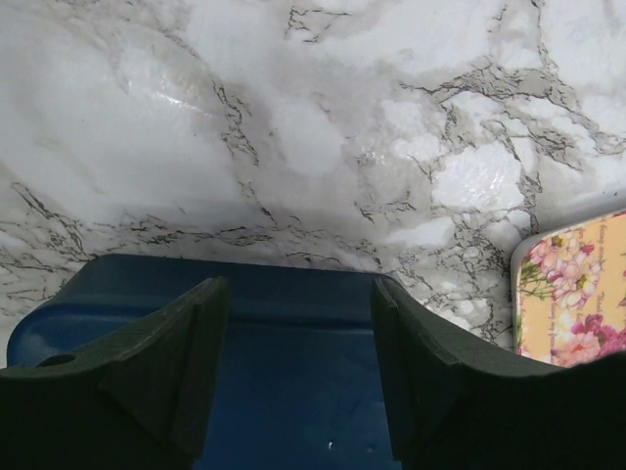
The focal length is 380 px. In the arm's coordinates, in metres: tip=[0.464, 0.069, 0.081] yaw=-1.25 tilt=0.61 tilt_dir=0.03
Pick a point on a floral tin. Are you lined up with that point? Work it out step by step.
Floral tin: pixel (568, 279)
Where the gripper would land, going straight down: (280, 241)
Gap right in the image ~ 0.186 m
Gap up in the image ~ -0.036 m
Image right, in the arm's axes = (cos(yaw), sin(yaw)) = (cos(-1.25), sin(-1.25)) = (0.315, -0.949)
Image up, in the arm's axes = (-sin(yaw), cos(yaw)) = (0.949, 0.315)
Move = gap right * image right + gap up * image up = 0.186 * (0.315, -0.949) + (-0.036) * (0.949, 0.315) = (0.024, -0.188) m
Target = tip + move = (0.464, 0.069) + (0.024, -0.188) = (0.488, -0.119) m
Distance to move = sqrt(0.024**2 + (-0.188)**2) = 0.190 m
Lined up (within 0.02 m)? 0.190 >= 0.02, so no
